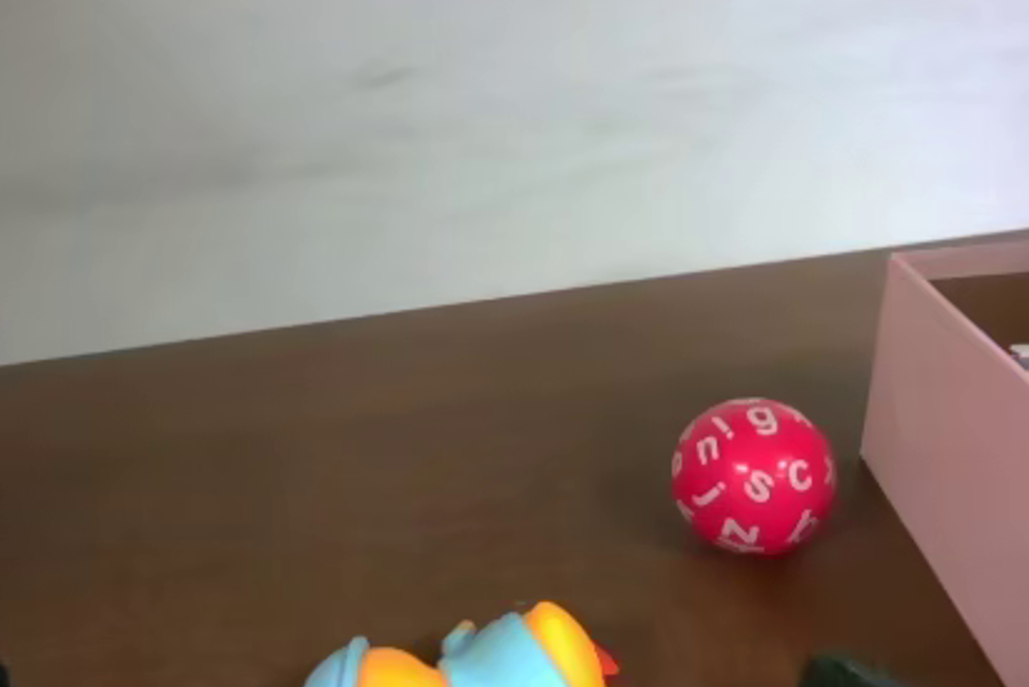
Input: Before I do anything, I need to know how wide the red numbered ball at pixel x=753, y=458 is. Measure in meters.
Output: approximately 0.062 meters
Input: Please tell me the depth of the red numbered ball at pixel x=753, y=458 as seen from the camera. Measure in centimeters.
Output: approximately 31.8 centimeters
